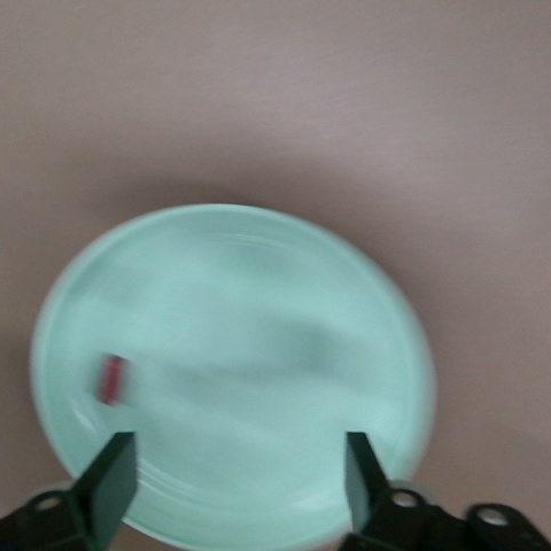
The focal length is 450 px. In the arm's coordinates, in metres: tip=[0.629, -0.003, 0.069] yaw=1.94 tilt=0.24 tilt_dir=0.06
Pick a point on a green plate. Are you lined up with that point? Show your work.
Green plate: pixel (269, 343)
Going straight down, the gripper lands at: (259, 355)
Error right in the image ≈ 0.006 m
Error up in the image ≈ 0.006 m
Image right, in the arm's axes = (cos(yaw), sin(yaw)) = (cos(1.94), sin(1.94)) = (-0.361, 0.933)
Image up, in the arm's axes = (-sin(yaw), cos(yaw)) = (-0.933, -0.361)
Move = error right · image right + error up · image up = 0.006 · (-0.361, 0.933) + 0.006 · (-0.933, -0.361) = (-0.008, 0.003) m
Goal = tip + move = (0.629, -0.003) + (-0.008, 0.003) = (0.621, 0.000) m
Distance to move = √((-0.008)² + 0.003²) = 0.009 m
Lined up (within 0.02 m)? 0.009 < 0.02, so yes
